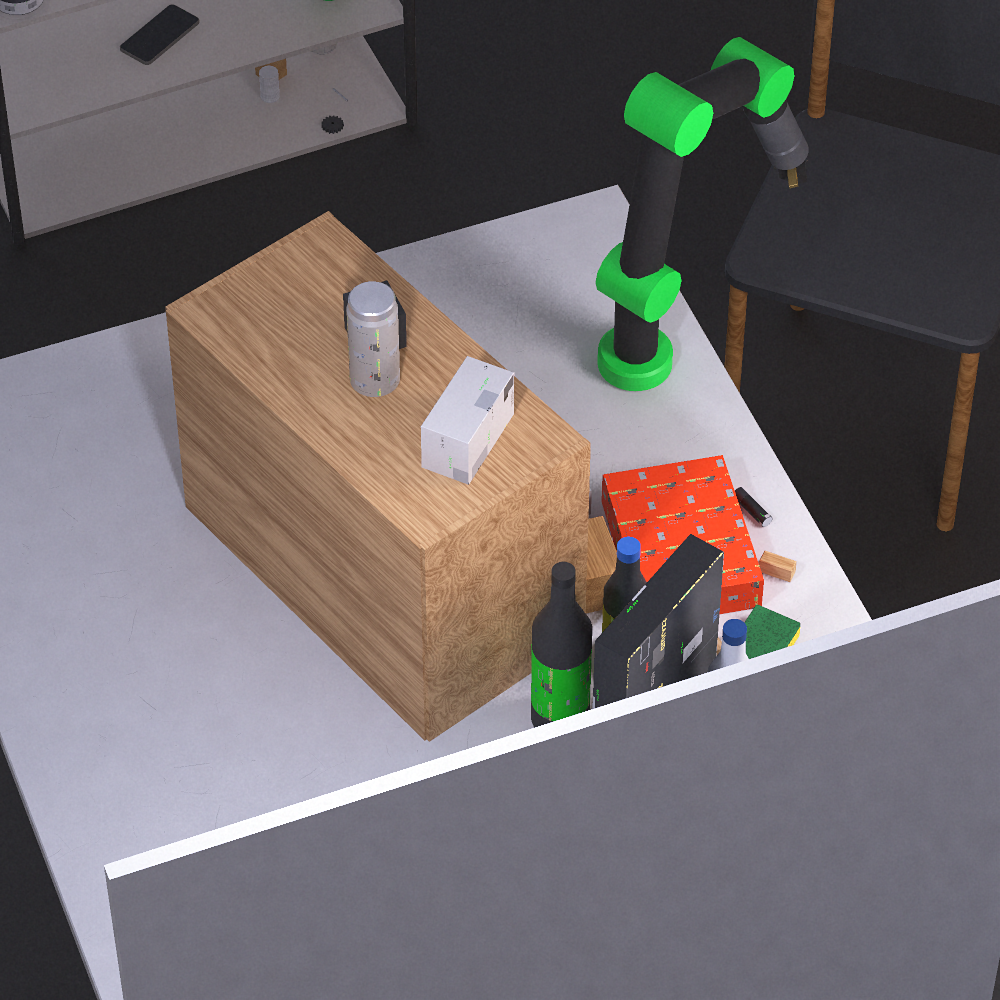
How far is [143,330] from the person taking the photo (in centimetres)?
516.5

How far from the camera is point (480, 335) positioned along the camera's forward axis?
5159 millimetres

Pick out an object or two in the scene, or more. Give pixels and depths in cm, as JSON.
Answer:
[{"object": "battery", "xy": [753, 507], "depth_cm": 493.4}, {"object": "bottle", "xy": [560, 653], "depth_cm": 456.5}]

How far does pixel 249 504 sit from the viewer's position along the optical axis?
15.644 feet

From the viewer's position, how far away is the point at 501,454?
4502mm

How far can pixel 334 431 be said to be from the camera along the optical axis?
178.19 inches

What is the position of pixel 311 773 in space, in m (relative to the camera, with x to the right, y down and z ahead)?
(-0.241, 0.350, 4.673)

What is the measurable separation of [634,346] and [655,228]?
21.9cm

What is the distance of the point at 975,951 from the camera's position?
4732mm

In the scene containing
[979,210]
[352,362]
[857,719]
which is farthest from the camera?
[979,210]

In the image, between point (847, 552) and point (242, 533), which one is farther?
point (847, 552)

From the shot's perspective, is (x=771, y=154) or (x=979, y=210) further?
(x=979, y=210)

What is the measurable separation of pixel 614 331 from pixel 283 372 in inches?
25.51

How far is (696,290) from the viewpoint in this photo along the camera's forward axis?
20.782ft

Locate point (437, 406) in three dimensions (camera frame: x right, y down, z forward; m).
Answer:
(-0.076, -0.114, 4.449)

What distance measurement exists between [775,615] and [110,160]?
215.4 cm

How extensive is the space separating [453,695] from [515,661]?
0.345 feet

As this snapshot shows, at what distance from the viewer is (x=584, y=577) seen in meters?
4.714
